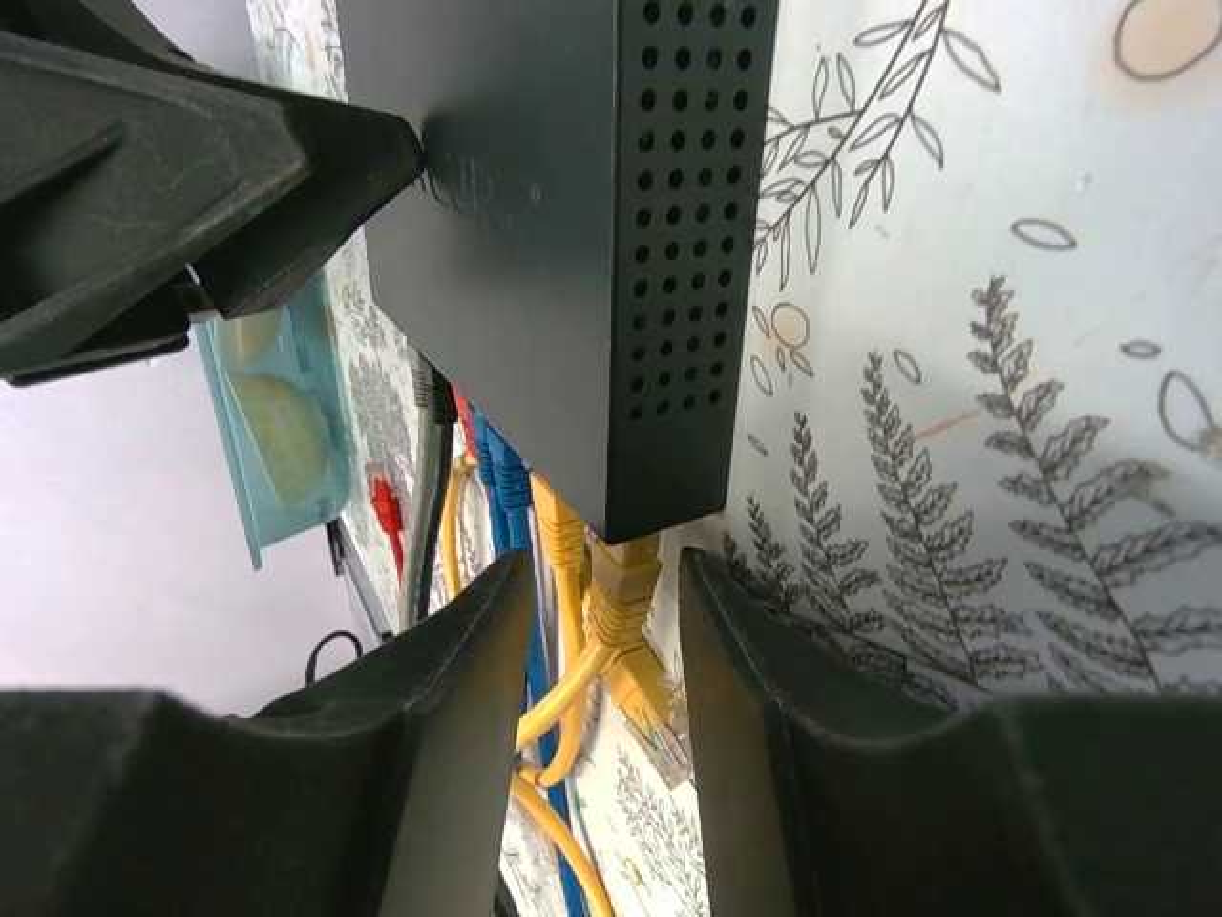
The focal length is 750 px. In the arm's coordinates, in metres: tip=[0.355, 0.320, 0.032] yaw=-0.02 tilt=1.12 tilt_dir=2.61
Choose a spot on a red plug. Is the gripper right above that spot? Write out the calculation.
Red plug: at (384, 501)
Spot straight below the gripper: (604, 563)
Offset right in the image ~ -0.280 m
Offset up in the image ~ -0.111 m (measured in the arm's xy plane; from this camera angle, the point appears above the landing spot)
Image right, in the arm's axes = (cos(yaw), sin(yaw)) = (cos(-0.02), sin(-0.02)) = (1.000, -0.020)
Image up, in the arm's axes = (-sin(yaw), cos(yaw)) = (0.020, 1.000)
Move = offset right * image right + offset up * image up = -0.280 * (1.000, -0.020) + (-0.111) * (0.020, 1.000) = (-0.282, -0.105) m
New position = tip + move = (0.355, 0.320) + (-0.282, -0.105) = (0.073, 0.215) m
Length of the move = sqrt((-0.282)**2 + (-0.105)**2) = 0.301 m
Lined up (within 0.02 m)? 0.301 >= 0.02, so no
